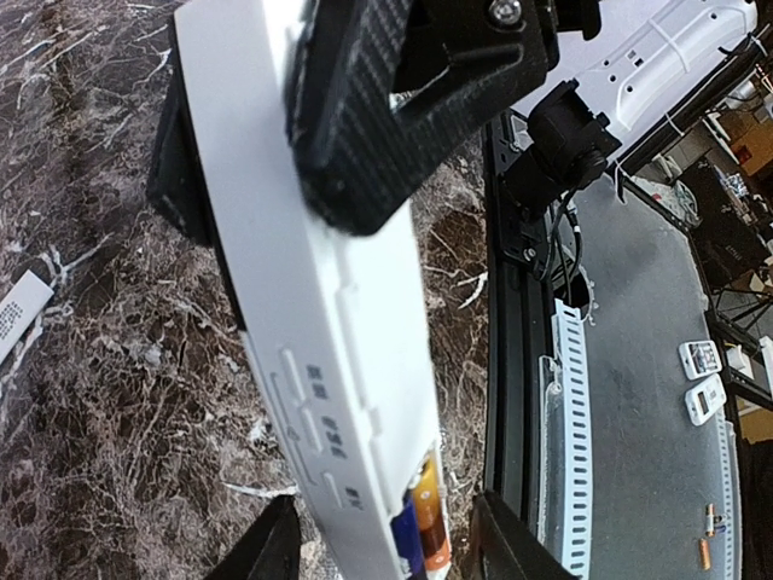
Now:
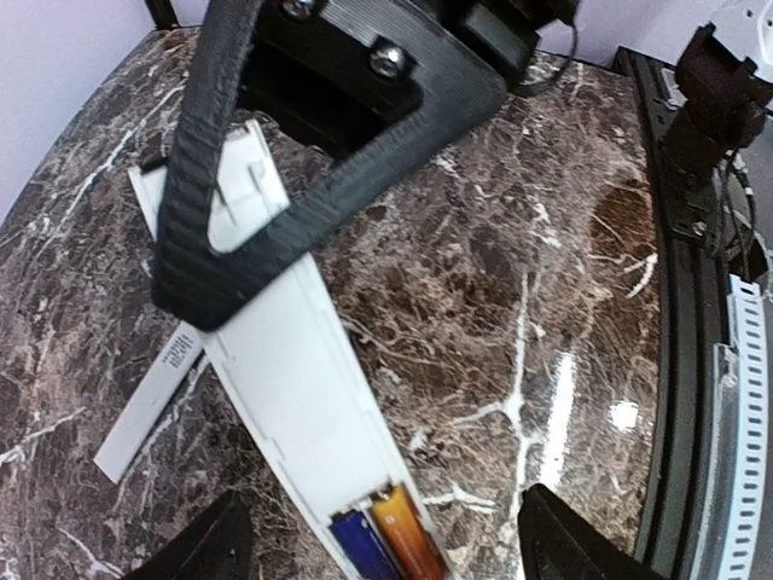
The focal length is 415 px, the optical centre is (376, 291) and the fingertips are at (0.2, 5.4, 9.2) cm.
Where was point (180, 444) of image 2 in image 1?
[3, 428]
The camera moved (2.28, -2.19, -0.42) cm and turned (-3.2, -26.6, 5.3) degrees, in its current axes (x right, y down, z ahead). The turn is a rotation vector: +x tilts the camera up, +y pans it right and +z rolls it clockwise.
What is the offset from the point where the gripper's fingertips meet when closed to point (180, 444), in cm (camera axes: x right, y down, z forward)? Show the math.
Same point in image 1: (3, 428)
Lens distortion: too large to triangulate
Estimated depth ≈ 25.7 cm
Right of the camera ≈ -13.8 cm
Down from the camera ≈ 10.7 cm
From the fingertips = (right, down, depth) − fingertips = (-13.8, 10.7, 25.7) − (0.2, 5.4, 9.2) = (-14.0, 5.3, 16.5) cm
Between the fingers? no
